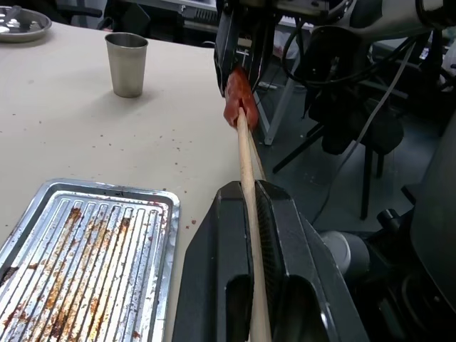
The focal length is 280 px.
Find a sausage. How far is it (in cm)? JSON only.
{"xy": [238, 92], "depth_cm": 16.5}
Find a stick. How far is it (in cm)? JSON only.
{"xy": [260, 327], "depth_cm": 6.3}
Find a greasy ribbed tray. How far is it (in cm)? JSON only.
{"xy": [86, 256], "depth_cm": 23.7}
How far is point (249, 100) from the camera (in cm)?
15.9
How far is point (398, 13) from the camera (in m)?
0.303
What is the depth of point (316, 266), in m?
0.062
